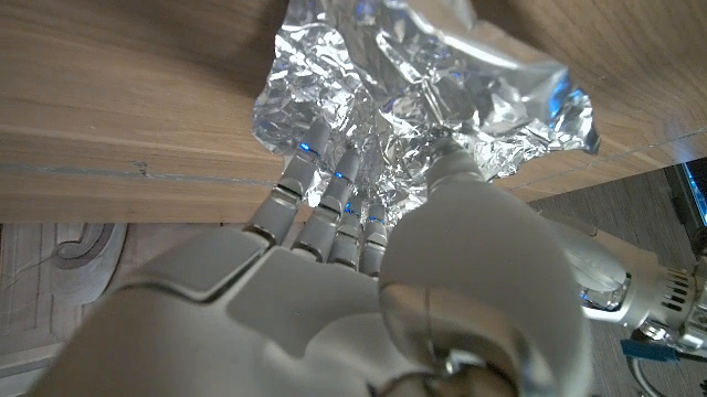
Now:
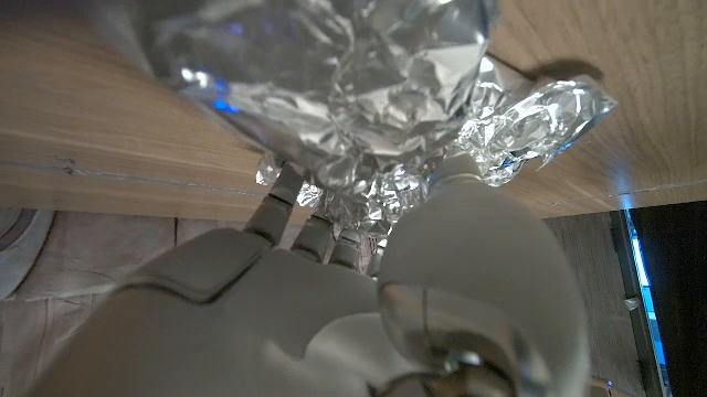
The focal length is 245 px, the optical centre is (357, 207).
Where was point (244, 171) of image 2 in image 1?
[278, 159]
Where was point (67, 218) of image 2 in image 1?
[137, 229]
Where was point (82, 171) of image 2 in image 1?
[151, 175]
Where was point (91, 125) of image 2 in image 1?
[162, 123]
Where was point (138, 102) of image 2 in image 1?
[197, 94]
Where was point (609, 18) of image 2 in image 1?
out of view
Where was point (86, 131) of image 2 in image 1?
[158, 131]
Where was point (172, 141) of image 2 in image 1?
[221, 132]
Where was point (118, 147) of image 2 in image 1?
[180, 144]
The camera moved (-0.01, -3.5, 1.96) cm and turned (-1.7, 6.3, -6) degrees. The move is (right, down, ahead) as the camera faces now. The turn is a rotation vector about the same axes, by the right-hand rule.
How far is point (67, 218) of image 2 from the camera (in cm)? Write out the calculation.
Same point in image 1: (137, 229)
Lens distortion: small
Without the rotation = (137, 229) rotated by (1.7, -6.3, 6) degrees = (82, 197)
Parallax in y = 197 - 218 = -21 px
Pixels from centre = 197 - 207 = -10 px
Depth = (focal length * move down - pixels from centre * move ahead) / parallax = (245 * (-3.5) - (-10) * 1.96) / (-21) = (-857.5 - (-19.6)) / (-21) = -837.9 / (-21) = 39.9 cm
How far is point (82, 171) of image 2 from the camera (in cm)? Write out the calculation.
Same point in image 1: (151, 175)
Lens distortion: small
Without the rotation = (151, 175) rotated by (1.7, -6.3, 6) degrees = (104, 138)
Parallax in y = 138 - 171 = -33 px
Pixels from centre = 138 - 207 = -69 px
Depth = (focal length * move down - pixels from centre * move ahead) / parallax = (245 * (-3.5) - (-69) * 1.96) / (-33) = (-857.5 - (-135.24)) / (-33) = -722.26 / (-33) = 21.9 cm
